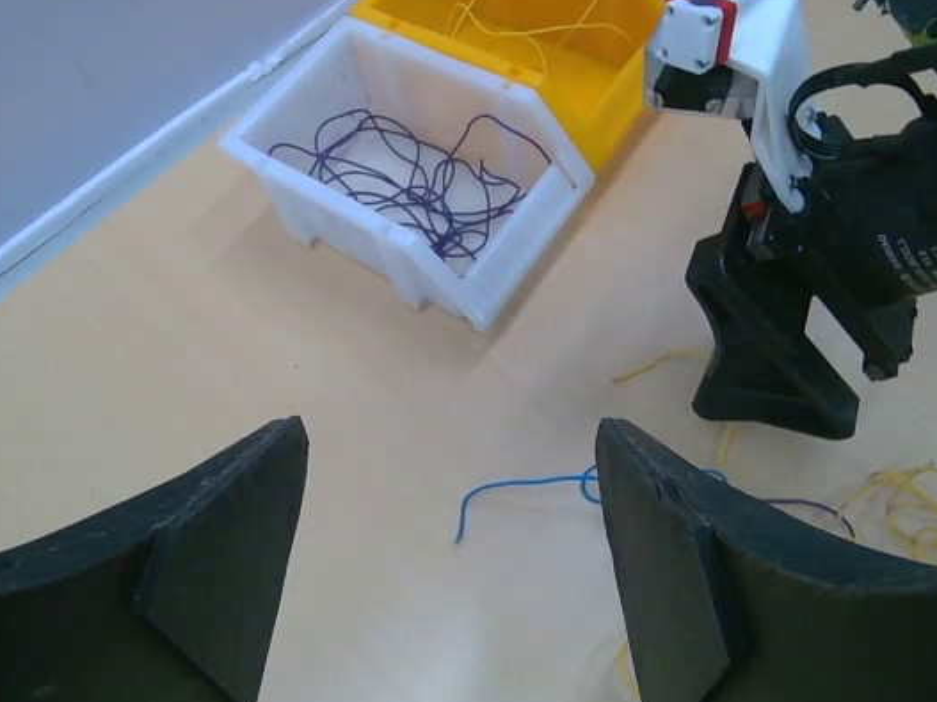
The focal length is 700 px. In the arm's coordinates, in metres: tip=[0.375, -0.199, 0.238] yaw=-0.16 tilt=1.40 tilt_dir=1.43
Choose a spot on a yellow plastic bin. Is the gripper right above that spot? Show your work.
Yellow plastic bin: at (555, 15)
Where the gripper would land: (525, 604)
Error right in the picture ≈ 0.039 m
Error up in the picture ≈ 0.379 m
Picture right, in the arm's axes = (cos(yaw), sin(yaw)) = (cos(-0.16), sin(-0.16)) = (0.987, -0.159)
Picture up, in the arm's axes = (-sin(yaw), cos(yaw)) = (0.159, 0.987)
Move = error right * picture right + error up * picture up = 0.039 * (0.987, -0.159) + 0.379 * (0.159, 0.987) = (0.099, 0.368) m
Target = tip + move = (0.375, -0.199) + (0.099, 0.368) = (0.474, 0.169) m
Length of the move = sqrt(0.099^2 + 0.368^2) = 0.381 m
Lined up (within 0.02 m)? 0.381 >= 0.02, so no
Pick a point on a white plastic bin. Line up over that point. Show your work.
White plastic bin: at (358, 68)
Where the gripper would land: (525, 604)
Error right in the picture ≈ -0.089 m
Error up in the picture ≈ 0.315 m
Picture right, in the arm's axes = (cos(yaw), sin(yaw)) = (cos(-0.16), sin(-0.16)) = (0.987, -0.159)
Picture up, in the arm's axes = (-sin(yaw), cos(yaw)) = (0.159, 0.987)
Move = error right * picture right + error up * picture up = -0.089 * (0.987, -0.159) + 0.315 * (0.159, 0.987) = (-0.038, 0.325) m
Target = tip + move = (0.375, -0.199) + (-0.038, 0.325) = (0.337, 0.126) m
Length of the move = sqrt((-0.038)^2 + 0.325^2) = 0.327 m
Lined up before the move (within 0.02 m)? 0.327 >= 0.02, so no
